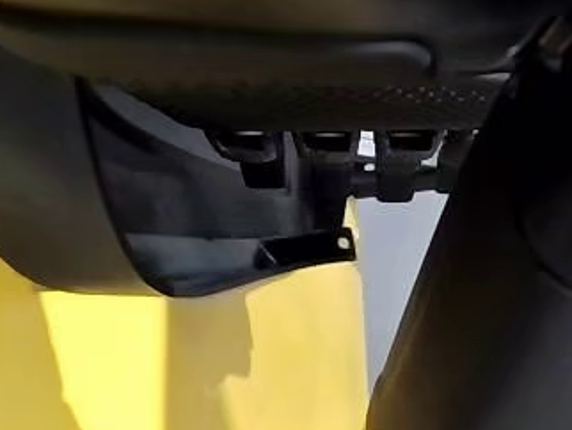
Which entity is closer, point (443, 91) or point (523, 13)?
point (523, 13)

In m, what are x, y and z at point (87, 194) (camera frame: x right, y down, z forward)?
(-0.035, -0.003, 0.104)

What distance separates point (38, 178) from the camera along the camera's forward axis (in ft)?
0.338

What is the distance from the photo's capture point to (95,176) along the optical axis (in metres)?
0.103

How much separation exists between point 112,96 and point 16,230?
0.110 feet

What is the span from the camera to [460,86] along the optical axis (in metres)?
0.067

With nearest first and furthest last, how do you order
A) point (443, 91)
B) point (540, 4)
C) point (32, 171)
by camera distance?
point (540, 4) < point (443, 91) < point (32, 171)

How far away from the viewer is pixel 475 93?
0.069m

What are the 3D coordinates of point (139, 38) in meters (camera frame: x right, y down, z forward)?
(-0.015, -0.018, 0.058)

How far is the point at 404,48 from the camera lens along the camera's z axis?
0.170 ft

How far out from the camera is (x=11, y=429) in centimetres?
10.9

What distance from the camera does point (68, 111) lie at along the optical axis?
9.5cm

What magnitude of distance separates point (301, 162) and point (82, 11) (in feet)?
0.386

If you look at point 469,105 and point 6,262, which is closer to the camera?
point 469,105

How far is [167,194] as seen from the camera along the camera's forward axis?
13.6cm

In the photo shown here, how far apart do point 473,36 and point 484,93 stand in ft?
0.071

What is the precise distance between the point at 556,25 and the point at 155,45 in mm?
40

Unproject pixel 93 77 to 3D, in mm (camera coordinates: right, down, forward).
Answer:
(-22, -16, 67)

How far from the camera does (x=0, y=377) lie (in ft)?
0.357

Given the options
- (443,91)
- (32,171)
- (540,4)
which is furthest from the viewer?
(32,171)

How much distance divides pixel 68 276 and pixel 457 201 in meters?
0.088
